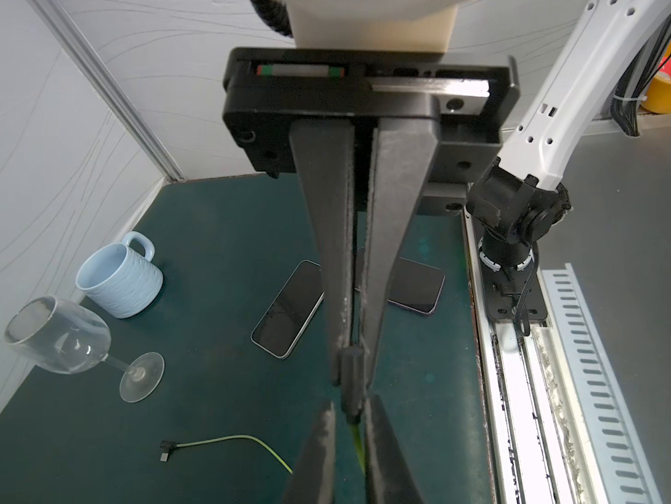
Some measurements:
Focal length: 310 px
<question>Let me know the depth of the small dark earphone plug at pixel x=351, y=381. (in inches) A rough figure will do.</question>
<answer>4</answer>
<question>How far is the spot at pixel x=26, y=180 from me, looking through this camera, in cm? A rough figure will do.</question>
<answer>58</answer>
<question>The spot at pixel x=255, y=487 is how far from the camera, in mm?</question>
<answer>364</answer>
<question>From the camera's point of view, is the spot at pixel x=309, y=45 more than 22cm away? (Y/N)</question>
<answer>N</answer>
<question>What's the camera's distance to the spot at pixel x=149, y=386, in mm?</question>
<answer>476</answer>
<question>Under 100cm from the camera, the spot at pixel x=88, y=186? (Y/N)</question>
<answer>Y</answer>
